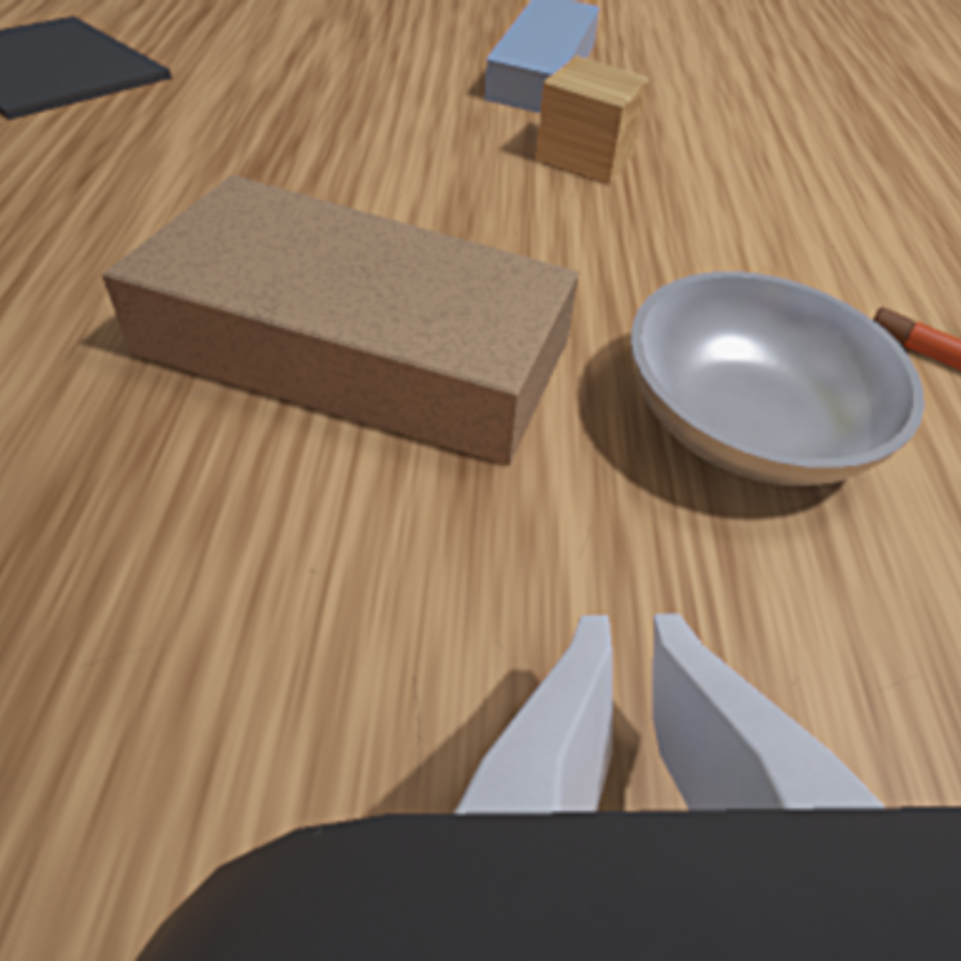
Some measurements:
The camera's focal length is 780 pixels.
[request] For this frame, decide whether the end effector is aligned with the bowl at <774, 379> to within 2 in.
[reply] nope
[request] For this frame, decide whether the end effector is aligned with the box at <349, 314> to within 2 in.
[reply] nope
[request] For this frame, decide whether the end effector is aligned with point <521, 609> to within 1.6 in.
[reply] yep
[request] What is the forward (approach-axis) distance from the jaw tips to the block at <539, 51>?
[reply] 25 cm
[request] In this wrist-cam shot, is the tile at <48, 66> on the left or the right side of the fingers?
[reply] left
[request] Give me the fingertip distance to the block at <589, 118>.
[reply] 24 cm
